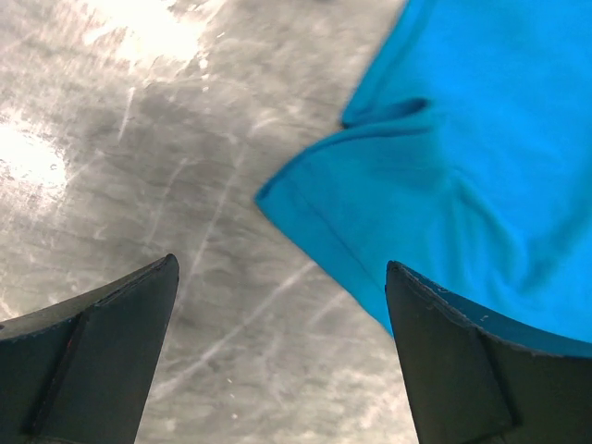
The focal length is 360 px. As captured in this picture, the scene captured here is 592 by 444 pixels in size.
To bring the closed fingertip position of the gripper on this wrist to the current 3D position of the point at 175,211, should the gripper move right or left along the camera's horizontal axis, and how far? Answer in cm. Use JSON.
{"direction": "left", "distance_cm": 4.5}

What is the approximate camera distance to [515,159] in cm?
20.7

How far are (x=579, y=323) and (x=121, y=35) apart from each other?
364mm

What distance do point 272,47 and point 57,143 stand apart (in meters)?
0.089

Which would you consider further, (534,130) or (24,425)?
(534,130)

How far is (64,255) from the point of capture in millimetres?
144

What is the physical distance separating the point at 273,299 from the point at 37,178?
0.373ft

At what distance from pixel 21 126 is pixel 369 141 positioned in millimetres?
139

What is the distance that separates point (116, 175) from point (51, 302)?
61 millimetres

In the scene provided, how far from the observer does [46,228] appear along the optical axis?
5.47 inches

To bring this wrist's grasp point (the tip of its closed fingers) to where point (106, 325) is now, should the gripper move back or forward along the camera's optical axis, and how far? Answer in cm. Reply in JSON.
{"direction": "back", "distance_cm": 5.5}

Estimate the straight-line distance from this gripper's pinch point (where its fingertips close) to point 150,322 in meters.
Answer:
0.053

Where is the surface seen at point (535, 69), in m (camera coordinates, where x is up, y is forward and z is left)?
(0.083, 0.191, -0.129)

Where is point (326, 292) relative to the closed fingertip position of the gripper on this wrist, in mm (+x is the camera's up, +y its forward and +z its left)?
(-19, 46, -23)

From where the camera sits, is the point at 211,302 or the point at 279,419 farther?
the point at 279,419

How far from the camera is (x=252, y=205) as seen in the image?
6.48 inches

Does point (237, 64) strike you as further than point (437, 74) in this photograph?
No

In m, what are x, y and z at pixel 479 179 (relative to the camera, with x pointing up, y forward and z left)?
(0.025, 0.203, -0.105)

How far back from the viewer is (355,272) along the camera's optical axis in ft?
0.645

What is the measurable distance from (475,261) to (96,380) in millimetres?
208

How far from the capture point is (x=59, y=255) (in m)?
0.144

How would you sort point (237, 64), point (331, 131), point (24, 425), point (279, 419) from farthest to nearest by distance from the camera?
1. point (279, 419)
2. point (331, 131)
3. point (237, 64)
4. point (24, 425)

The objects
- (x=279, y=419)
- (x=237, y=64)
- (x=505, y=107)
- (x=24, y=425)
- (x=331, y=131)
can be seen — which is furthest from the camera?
(x=279, y=419)

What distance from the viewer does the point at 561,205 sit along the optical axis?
23.4cm

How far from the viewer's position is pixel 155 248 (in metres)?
0.156

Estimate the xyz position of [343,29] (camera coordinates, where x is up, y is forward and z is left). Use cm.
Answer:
(8.2, 15.2, -2.1)

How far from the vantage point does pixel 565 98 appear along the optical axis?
8.08 inches
